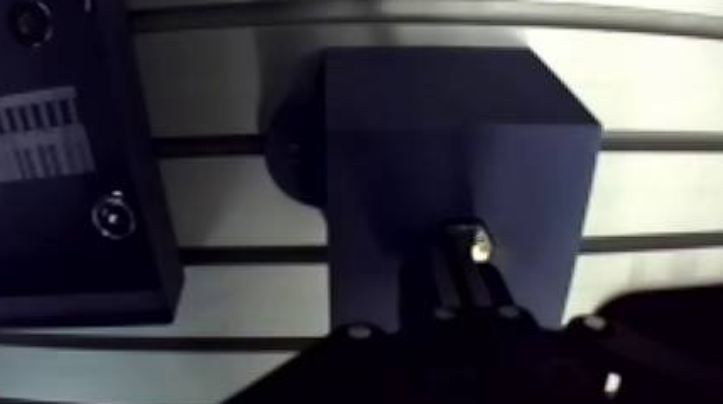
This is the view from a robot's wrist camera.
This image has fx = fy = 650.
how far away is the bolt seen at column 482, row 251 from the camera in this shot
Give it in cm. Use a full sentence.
In this image, the depth of the bolt seen at column 482, row 251 is roughly 18 cm.
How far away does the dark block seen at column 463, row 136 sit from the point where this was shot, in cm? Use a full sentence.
As far as I can tell, the dark block seen at column 463, row 136 is 16 cm from the camera.
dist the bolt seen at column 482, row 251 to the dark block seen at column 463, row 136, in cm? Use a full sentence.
The vector from the bolt seen at column 482, row 251 to the dark block seen at column 463, row 136 has a length of 3 cm.
